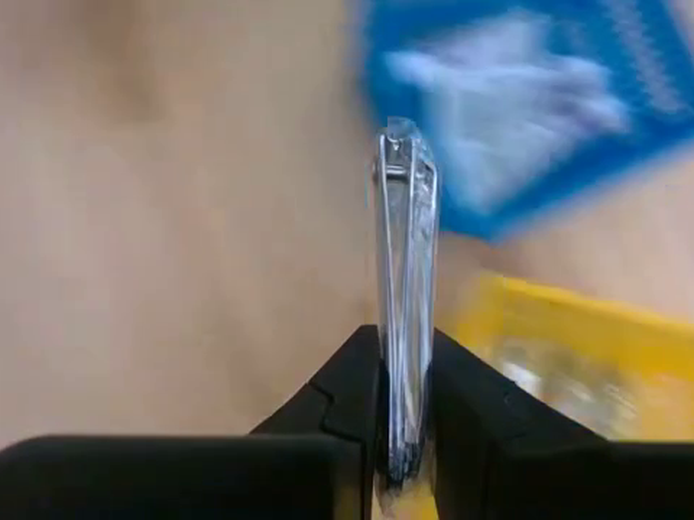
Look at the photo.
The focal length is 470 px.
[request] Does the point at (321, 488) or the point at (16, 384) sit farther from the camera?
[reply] The point at (16, 384)
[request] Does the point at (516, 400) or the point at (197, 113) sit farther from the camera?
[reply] The point at (197, 113)
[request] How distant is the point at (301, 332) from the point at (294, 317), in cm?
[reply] About 0.7 cm
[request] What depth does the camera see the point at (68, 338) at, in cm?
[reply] About 17.9 cm
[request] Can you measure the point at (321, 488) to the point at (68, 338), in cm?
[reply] About 17.7 cm
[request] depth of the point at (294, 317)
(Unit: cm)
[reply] About 19.9 cm
